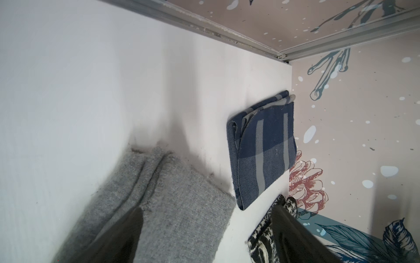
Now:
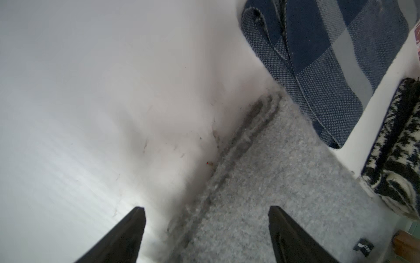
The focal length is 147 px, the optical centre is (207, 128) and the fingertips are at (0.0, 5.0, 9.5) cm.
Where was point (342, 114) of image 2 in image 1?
[249, 191]
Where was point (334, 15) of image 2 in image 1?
[260, 144]
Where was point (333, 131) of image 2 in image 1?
[243, 198]
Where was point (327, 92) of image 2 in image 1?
[247, 175]
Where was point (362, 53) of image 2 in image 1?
[265, 167]
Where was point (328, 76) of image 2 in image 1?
[250, 168]
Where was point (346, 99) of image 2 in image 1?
[253, 184]
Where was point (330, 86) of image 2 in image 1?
[249, 173]
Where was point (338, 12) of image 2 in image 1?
[262, 144]
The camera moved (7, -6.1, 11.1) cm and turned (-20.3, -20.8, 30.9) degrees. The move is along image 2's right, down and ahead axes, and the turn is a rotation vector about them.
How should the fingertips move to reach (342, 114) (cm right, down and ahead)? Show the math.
Same point in image 1: (249, 191)
Lens distortion: small, but non-square pixels can throw off triangulation
Estimated depth ≈ 18.8 cm
Right of the camera = (x − centre x) × depth / focal length = (342 − 207) × 18.8 / 147 = 17.3 cm
Down from the camera = (y − centre y) × depth / focal length = (114 − 128) × 18.8 / 147 = -1.8 cm
Offset = (right, down, depth) − fingertips = (17.3, -1.8, 18.8) − (0.0, 5.0, 9.5) = (17.3, -6.8, 9.3) cm
Would the fingertips close on that exact spot? no
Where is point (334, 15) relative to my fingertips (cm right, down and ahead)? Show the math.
Same point in image 1: (260, 144)
Lens distortion: small, but non-square pixels can throw off triangulation
Estimated depth ≈ 16.4 cm
Right of the camera ≈ 14.2 cm
Down from the camera ≈ -11.8 cm
Offset = (right, down, depth) − fingertips = (14.2, -11.8, 16.4) − (0.0, 5.0, 9.5) = (14.2, -16.8, 6.9) cm
Would the fingertips close on that exact spot? no
